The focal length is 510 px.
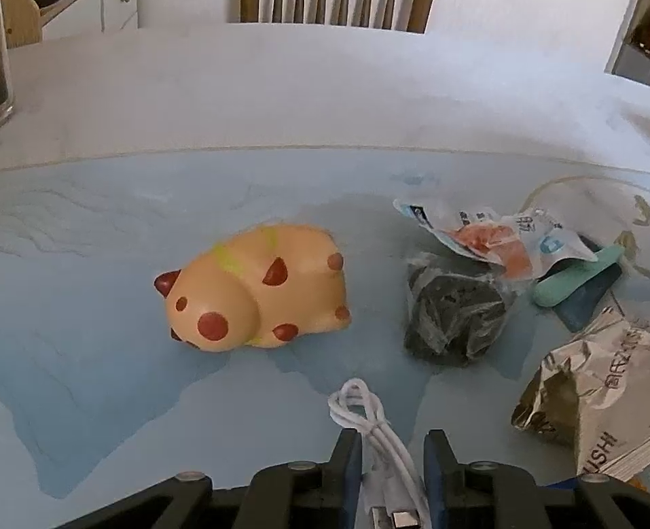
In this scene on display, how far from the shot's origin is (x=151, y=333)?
0.22m

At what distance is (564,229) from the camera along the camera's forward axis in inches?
11.32

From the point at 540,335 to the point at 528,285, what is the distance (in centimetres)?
3.6

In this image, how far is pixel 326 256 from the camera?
19.8 cm

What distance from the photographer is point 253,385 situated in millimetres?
207

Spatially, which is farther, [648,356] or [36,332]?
[36,332]

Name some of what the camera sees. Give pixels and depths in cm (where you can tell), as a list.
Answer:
- squishy orange pig-like toy (257, 294): 19.5 cm
- worktop (328, 92): 42.9 cm
- crumpled kraft-and-foil snack bag (634, 390): 15.7 cm
- torn flat white sachet (492, 230): 27.3 cm
- white USB cable (380, 458)

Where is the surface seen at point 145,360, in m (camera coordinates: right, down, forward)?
(-0.080, 0.040, 0.211)

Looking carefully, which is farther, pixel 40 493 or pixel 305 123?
pixel 305 123

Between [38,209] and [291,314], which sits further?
[38,209]

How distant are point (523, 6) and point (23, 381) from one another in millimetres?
1379

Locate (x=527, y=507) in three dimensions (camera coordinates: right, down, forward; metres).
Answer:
(0.035, 0.042, 0.076)

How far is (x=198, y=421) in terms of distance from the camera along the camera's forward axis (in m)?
0.19

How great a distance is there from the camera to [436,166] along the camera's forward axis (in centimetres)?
35.1

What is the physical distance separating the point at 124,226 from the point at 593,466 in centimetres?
26.2

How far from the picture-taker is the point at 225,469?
17.7cm

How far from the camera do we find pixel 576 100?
51.0 centimetres

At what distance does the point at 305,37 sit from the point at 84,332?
1.446 feet
